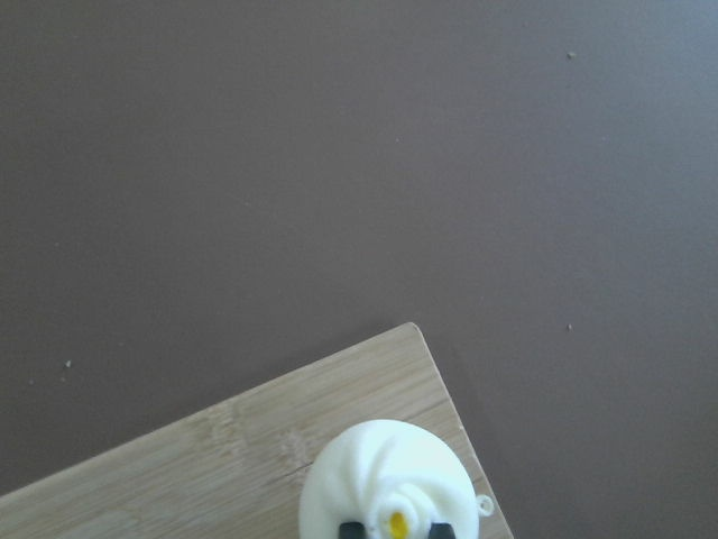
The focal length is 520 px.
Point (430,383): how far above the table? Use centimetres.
1.7 centimeters.
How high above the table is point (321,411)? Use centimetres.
1.8 centimeters.
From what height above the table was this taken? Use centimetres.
22.5 centimeters.
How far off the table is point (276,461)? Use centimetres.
1.8 centimeters.
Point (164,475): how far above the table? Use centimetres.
1.8 centimeters.
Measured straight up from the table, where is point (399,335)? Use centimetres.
1.6 centimeters.
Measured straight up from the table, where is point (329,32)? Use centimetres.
0.0 centimeters.
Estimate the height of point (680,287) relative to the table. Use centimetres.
0.0 centimeters.
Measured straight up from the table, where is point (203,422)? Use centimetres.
1.7 centimeters.
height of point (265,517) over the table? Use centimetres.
1.9 centimeters.
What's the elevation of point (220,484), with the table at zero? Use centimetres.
1.8 centimeters.
